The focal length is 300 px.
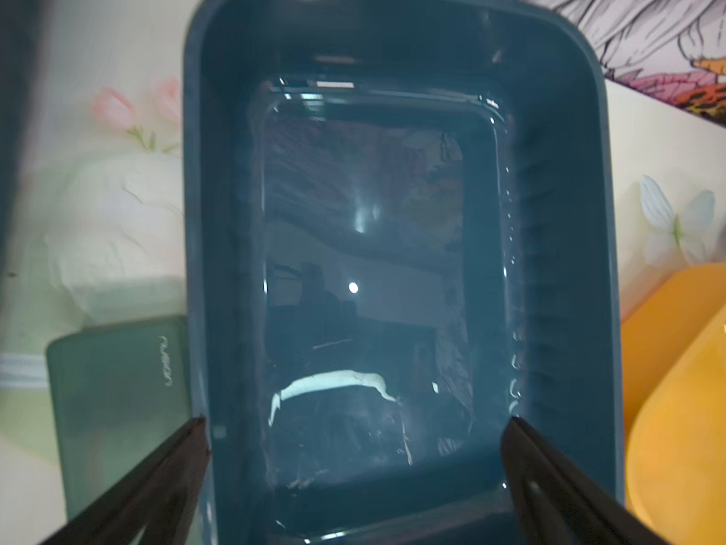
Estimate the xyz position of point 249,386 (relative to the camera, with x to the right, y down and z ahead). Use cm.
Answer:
(-7.7, 7.2, 20.9)

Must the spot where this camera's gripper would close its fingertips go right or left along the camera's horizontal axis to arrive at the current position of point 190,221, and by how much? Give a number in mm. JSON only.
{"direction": "left", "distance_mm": 78}

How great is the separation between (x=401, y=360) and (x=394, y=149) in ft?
0.499

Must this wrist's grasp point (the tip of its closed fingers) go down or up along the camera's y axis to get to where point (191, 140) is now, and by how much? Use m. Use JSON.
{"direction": "up", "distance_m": 0.105}

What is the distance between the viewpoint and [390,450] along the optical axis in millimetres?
238

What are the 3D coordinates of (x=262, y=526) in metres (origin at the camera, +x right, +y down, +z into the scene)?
(-0.069, 0.163, 0.213)

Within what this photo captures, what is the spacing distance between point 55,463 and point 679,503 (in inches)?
20.70

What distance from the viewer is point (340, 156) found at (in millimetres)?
222

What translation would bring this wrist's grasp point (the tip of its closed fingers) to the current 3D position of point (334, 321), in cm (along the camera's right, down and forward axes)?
(-2.0, -1.4, 12.8)

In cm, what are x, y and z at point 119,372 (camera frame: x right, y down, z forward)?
(-13.9, 5.3, 17.3)

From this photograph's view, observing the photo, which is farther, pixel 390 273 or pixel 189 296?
pixel 390 273

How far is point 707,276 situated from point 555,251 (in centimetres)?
15.3

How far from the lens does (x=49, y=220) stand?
0.596ft

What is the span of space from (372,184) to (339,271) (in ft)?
0.218

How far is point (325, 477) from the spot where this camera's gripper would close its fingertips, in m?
0.161

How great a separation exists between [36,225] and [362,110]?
220 millimetres

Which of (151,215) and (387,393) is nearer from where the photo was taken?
(151,215)

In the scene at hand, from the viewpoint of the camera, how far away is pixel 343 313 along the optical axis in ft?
0.742

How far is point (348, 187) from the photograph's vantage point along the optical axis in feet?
0.737

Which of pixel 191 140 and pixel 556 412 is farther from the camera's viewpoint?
pixel 556 412

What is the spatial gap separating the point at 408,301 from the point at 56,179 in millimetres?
241

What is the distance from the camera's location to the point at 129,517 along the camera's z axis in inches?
2.45

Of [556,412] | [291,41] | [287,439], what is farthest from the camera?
[556,412]

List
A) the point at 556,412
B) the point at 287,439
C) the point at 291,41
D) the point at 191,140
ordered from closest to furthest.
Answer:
the point at 191,140 < the point at 291,41 < the point at 287,439 < the point at 556,412

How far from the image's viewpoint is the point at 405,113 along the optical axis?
23.3 centimetres

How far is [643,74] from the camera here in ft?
1.004

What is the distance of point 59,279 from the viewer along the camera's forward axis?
0.184m
